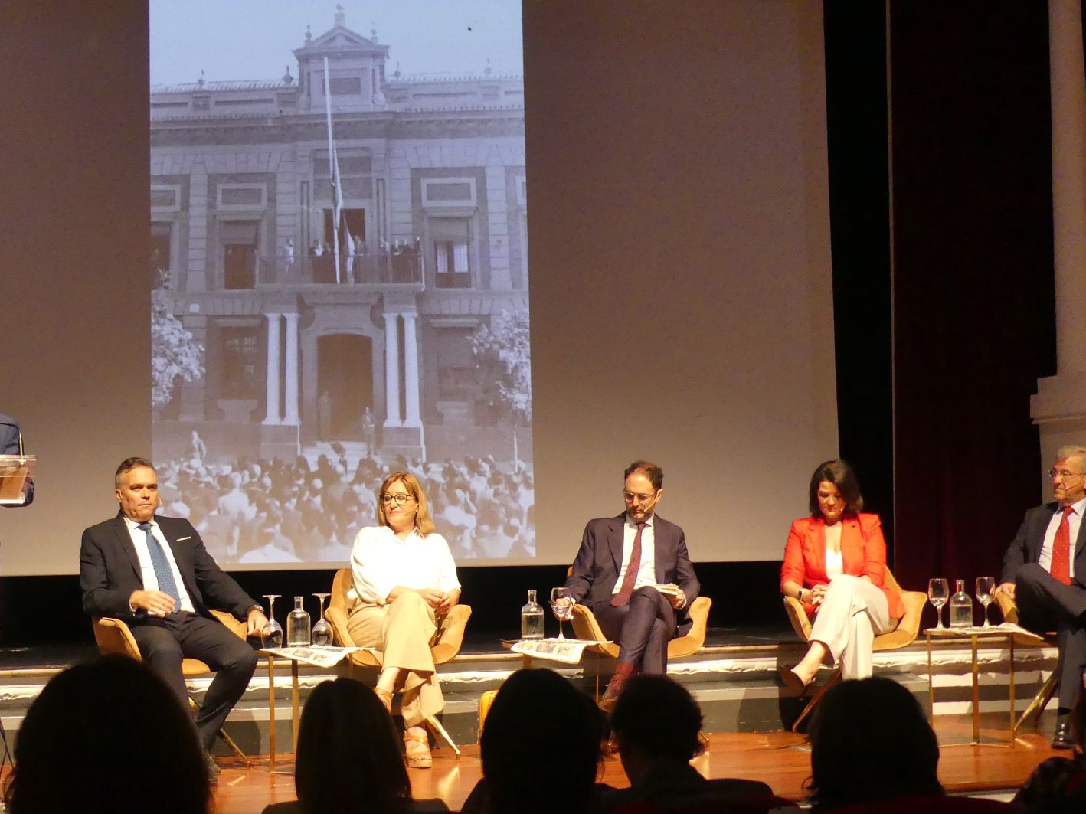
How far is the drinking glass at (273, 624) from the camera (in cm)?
473.4
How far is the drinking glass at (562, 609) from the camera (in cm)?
506.6
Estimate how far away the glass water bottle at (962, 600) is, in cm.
538.3
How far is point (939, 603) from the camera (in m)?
5.227
